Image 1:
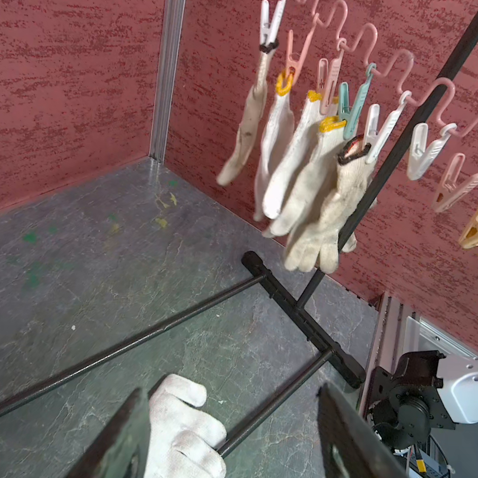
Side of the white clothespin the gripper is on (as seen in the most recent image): left
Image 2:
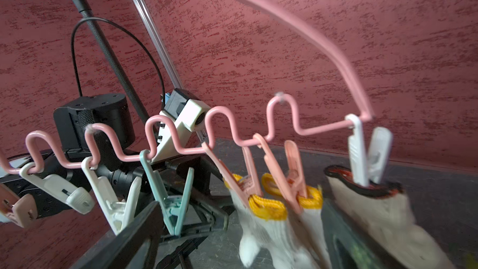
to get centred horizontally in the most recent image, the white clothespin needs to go right.
